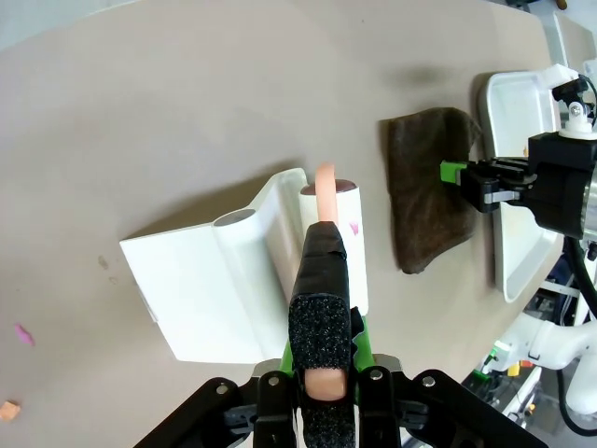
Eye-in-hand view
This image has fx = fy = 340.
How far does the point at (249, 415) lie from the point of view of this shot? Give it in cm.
9.1
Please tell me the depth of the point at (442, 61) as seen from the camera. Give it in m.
0.351
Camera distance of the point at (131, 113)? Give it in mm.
202
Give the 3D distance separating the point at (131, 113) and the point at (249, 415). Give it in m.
0.201
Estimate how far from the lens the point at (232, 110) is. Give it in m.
0.238
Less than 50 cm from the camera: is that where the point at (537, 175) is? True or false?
True
